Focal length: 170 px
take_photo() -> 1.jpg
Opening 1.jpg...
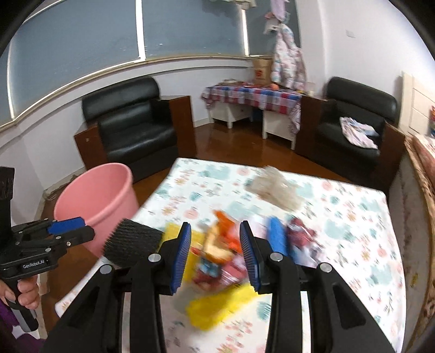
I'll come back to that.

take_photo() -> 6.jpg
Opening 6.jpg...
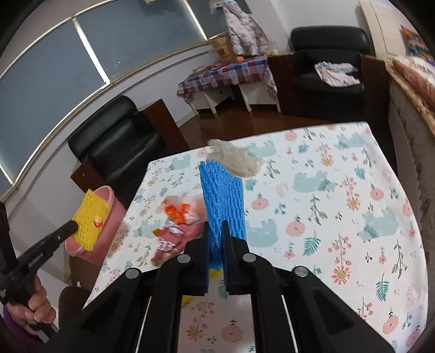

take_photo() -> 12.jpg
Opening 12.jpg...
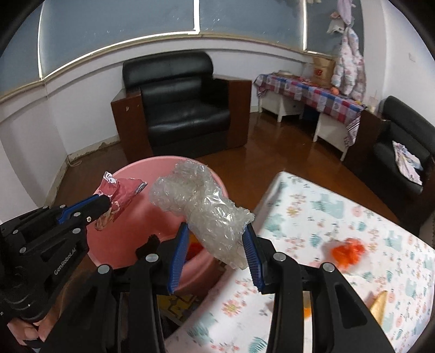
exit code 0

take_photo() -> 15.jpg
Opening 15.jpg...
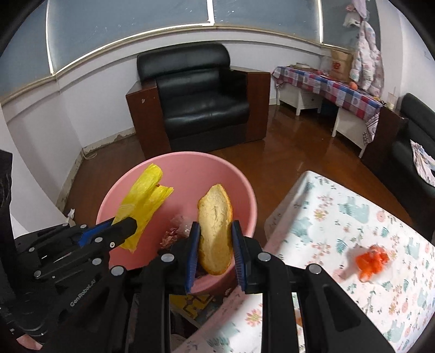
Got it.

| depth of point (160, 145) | 989 millimeters |
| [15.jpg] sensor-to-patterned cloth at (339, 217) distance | 204 millimeters |
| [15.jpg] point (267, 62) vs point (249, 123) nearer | Point (249, 123) |
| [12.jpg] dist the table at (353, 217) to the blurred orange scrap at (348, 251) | 104 millimeters |
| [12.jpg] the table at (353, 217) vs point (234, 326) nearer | Point (234, 326) |
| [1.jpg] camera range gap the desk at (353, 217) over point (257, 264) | 158 millimeters |
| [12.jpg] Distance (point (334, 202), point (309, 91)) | 1463 millimeters |
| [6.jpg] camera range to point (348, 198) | 167 millimeters |
